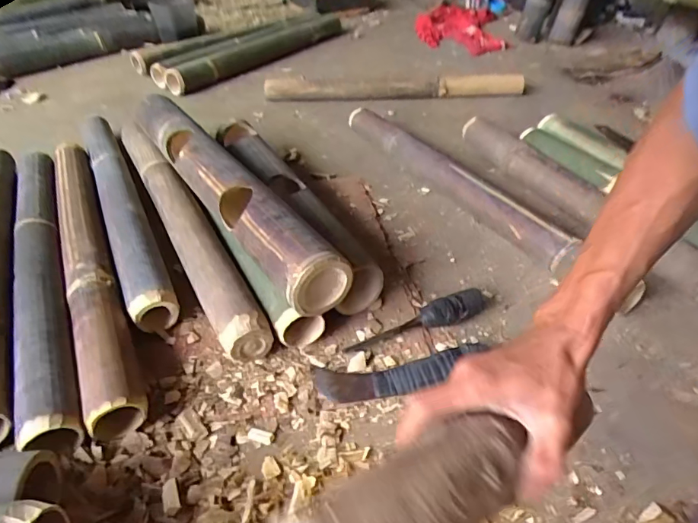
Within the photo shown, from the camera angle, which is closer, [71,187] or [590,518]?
[590,518]

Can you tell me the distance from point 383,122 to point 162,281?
21.70 inches

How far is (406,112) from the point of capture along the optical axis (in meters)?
1.051

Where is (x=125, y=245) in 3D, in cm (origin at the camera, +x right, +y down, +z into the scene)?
(-31.0, -2.3, 66.1)

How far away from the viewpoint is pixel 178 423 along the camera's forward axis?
1.666ft

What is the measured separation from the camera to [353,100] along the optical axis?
110.4cm

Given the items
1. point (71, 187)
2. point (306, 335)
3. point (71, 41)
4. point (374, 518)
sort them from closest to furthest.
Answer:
point (374, 518)
point (306, 335)
point (71, 187)
point (71, 41)

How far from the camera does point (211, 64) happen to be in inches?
51.90

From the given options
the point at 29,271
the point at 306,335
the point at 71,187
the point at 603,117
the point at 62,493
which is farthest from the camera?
the point at 603,117

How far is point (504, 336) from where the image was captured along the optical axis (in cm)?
60.5

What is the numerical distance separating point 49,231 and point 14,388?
0.299 metres

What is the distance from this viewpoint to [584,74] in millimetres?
1181

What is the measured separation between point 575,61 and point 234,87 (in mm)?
888

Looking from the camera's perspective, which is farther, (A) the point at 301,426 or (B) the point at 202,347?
(B) the point at 202,347

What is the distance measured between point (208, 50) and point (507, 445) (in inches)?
53.02

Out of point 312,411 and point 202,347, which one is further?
point 202,347

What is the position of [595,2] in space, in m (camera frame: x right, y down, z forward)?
(0.639, -0.671, 1.236)

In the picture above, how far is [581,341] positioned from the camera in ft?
1.044

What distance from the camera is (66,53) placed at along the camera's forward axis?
4.802 ft

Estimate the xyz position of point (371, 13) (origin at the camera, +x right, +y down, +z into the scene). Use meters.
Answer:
(0.070, -0.792, 1.520)

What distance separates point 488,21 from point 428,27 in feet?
0.669

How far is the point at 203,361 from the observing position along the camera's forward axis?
1.869 feet

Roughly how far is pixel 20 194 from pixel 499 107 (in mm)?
937
